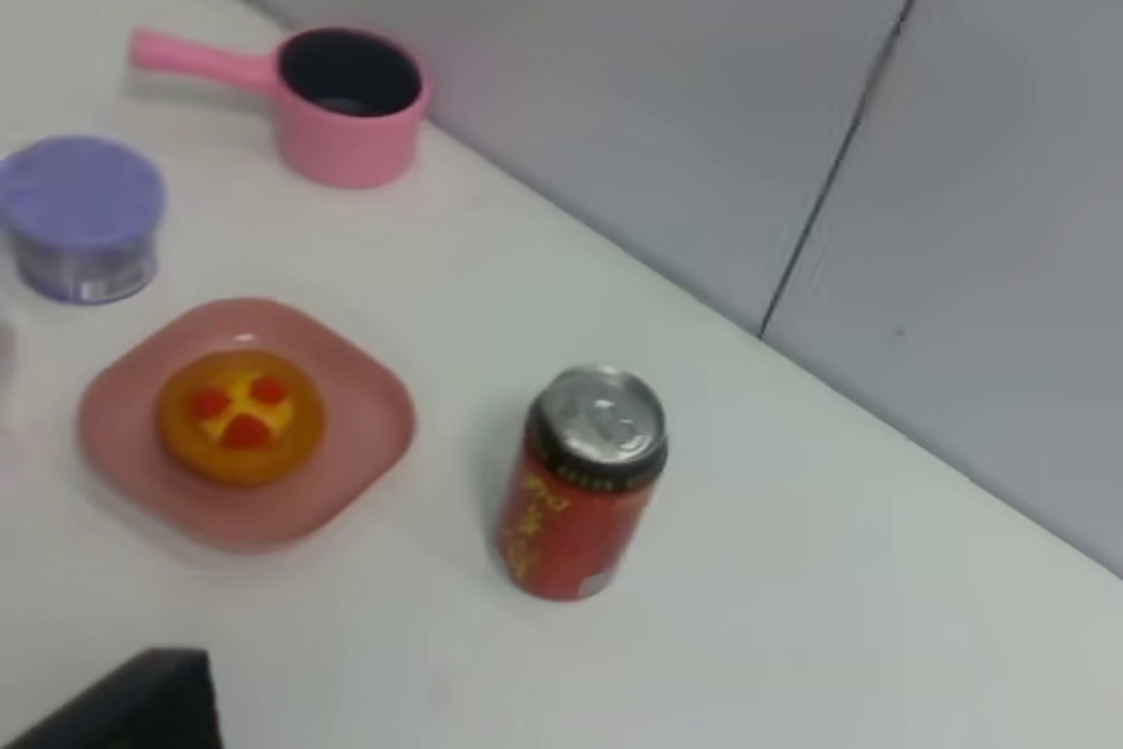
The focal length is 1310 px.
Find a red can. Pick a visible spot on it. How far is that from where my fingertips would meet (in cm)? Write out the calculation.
Where the fingertips would meet: at (724, 731), depth ~ 12.0 cm
Red can: at (580, 483), depth ~ 55.7 cm
Forward = object depth - fingertip depth = 55.7 - 12.0 = 43.7 cm
Right of the fingertips ~ -5.2 cm
Down from the fingertips ~ 0.4 cm
Total distance = sqrt(forward**2 + right**2 + down**2) = sqrt(43.7**2 + (-5.2)**2 + 0.4**2) = 44.0 cm
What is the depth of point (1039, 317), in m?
0.680
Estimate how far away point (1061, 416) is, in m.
0.709
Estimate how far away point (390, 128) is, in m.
0.746
